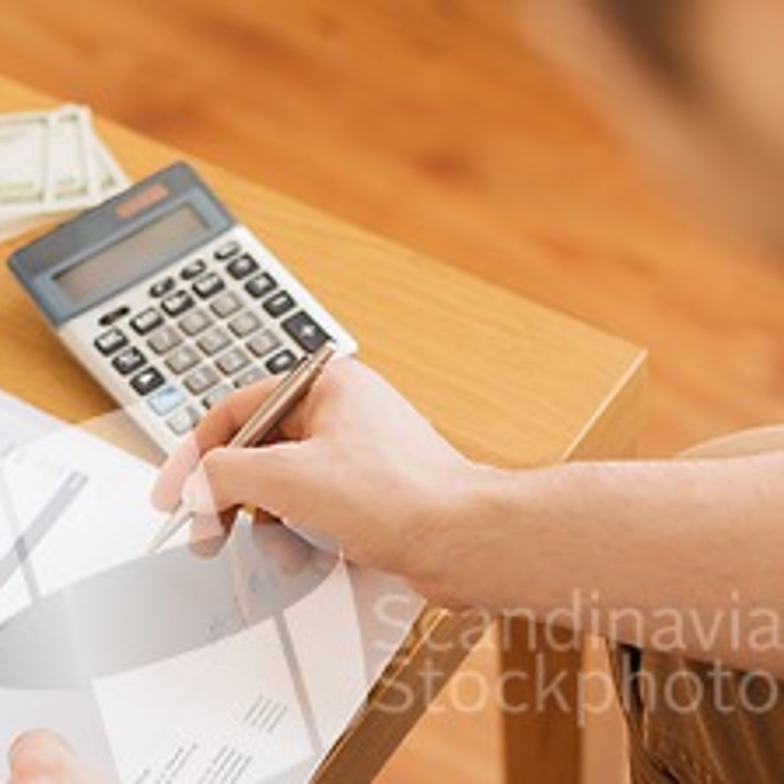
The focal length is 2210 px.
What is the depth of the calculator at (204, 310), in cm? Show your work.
Opposite edges: (9, 262), (355, 347)
True span: about 16.6 cm
Apparent span = sqrt((355 - 9)^2 + (347 - 262)^2) = 356 px
Depth = focal length * true span / apparent span = 2210 * 16.6 / 356 = 103.1 cm
